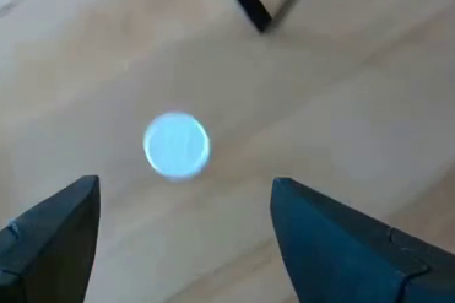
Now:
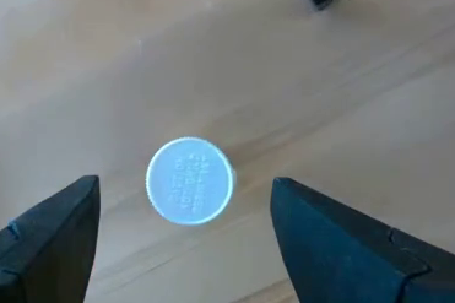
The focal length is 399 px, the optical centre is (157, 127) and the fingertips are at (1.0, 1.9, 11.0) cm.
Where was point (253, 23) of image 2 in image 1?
[214, 47]
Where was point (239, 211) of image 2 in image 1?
[215, 195]
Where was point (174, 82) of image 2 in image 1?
[156, 95]
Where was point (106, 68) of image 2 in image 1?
[100, 86]
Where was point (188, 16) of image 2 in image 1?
[164, 44]
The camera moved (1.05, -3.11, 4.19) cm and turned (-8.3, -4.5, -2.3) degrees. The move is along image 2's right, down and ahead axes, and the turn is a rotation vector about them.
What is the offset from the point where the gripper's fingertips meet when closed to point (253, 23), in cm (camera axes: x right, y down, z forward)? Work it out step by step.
Match in image 1: (214, 47)
Lens distortion: small
Corrected for the turn = (214, 47) rotated by (8.3, 4.5, 2.3) degrees = (254, -14)
Parallax in y = -14 - 23 = -37 px
Pixels from centre = -14 - 127 = -141 px
Depth = (focal length × move down - pixels from centre × move ahead) / parallax = (399 × (-3.11) - (-141) × 4.19) / (-37) = (-1240.89 - (-590.79)) / (-37) = -650.1 / (-37) = 17.6 cm
Right of the camera = (x - centre x) × depth / focal length = (253 - 157) × 17.6 / 399 = 4.2 cm
Down from the camera = (y - centre y) × depth / focal length = (23 - 127) × 17.6 / 399 = -4.6 cm
From the fingertips = (right, down, depth) - fingertips = (4.2, -4.6, 17.6) - (1.0, 1.9, 11.0) = (3.2, -6.5, 6.6) cm
If I closed now, would that point be between the fingertips? no
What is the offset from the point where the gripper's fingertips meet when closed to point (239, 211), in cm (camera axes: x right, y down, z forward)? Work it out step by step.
Match in image 1: (215, 195)
Lens distortion: small
Corrected for the turn = (215, 195) rotated by (8.3, 4.5, 2.3) degrees = (245, 140)
Parallax in y = 140 - 211 = -71 px
Pixels from centre = 140 - 127 = 13 px
Depth = (focal length × move down - pixels from centre × move ahead) / parallax = (399 × (-3.11) - 13 × 4.19) / (-71) = (-1240.89 - 54.47) / (-71) = -1295.36 / (-71) = 18.2 cm
Right of the camera = (x - centre x) × depth / focal length = (239 - 157) × 18.2 / 399 = 3.7 cm
Down from the camera = (y - centre y) × depth / focal length = (211 - 127) × 18.2 / 399 = 3.8 cm
From the fingertips = (right, down, depth) - fingertips = (3.7, 3.8, 18.2) - (1.0, 1.9, 11.0) = (2.7, 1.9, 7.2) cm
If I closed now, would that point be between the fingertips? no
